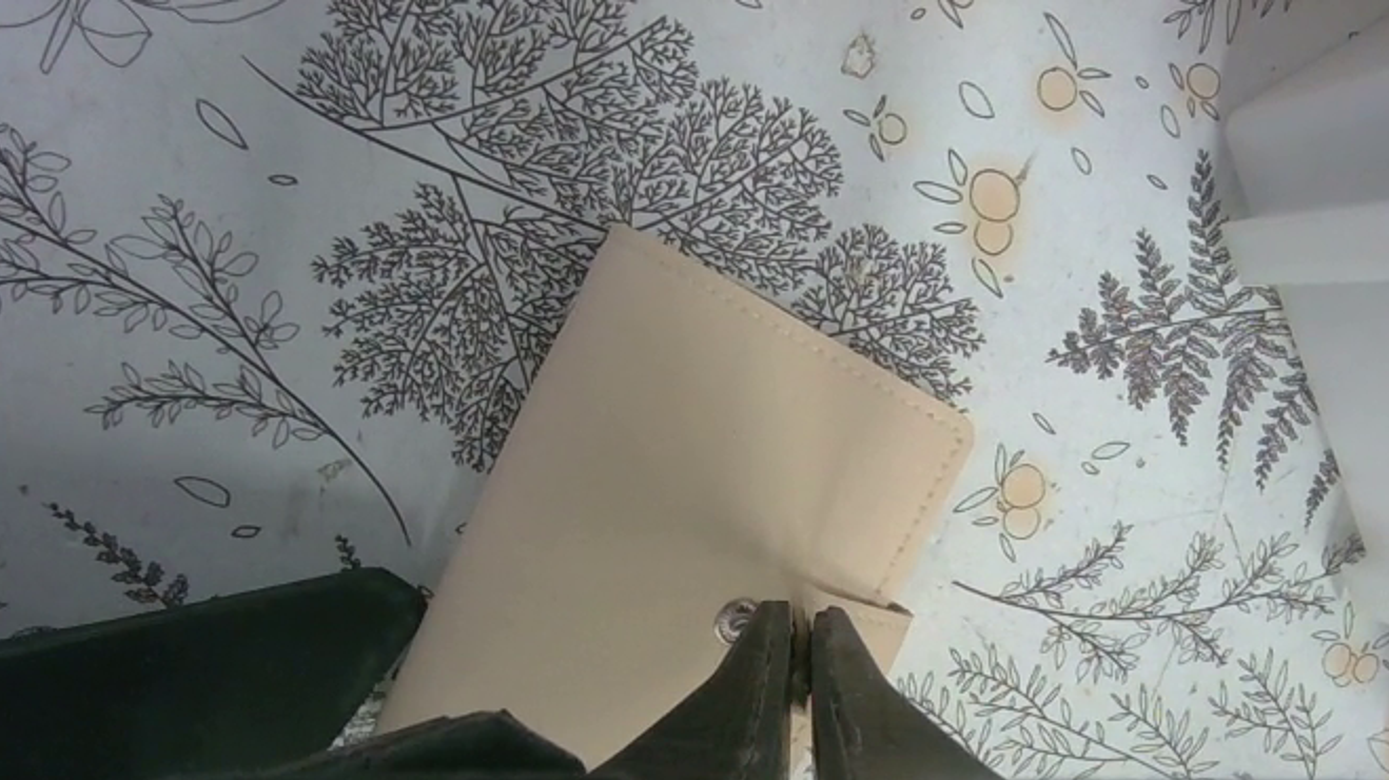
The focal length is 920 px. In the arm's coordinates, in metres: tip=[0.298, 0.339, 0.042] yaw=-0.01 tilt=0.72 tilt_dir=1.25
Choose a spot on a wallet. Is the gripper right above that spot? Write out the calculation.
Wallet: pixel (728, 469)
Spot straight below the gripper: (775, 594)
Offset right in the image ≈ -0.007 m
Offset up in the image ≈ 0.024 m
Image right, in the arm's axes = (cos(yaw), sin(yaw)) = (cos(-0.01), sin(-0.01)) = (1.000, -0.010)
Image up, in the arm's axes = (-sin(yaw), cos(yaw)) = (0.010, 1.000)
Move = offset right × image right + offset up × image up = -0.007 × (1.000, -0.010) + 0.024 × (0.010, 1.000) = (-0.007, 0.024) m
Target = tip + move = (0.298, 0.339) + (-0.007, 0.024) = (0.291, 0.363) m
Length of the move = √((-0.007)² + 0.024²) = 0.025 m
Lined up (within 0.02 m)? 0.025 ≥ 0.02, so no
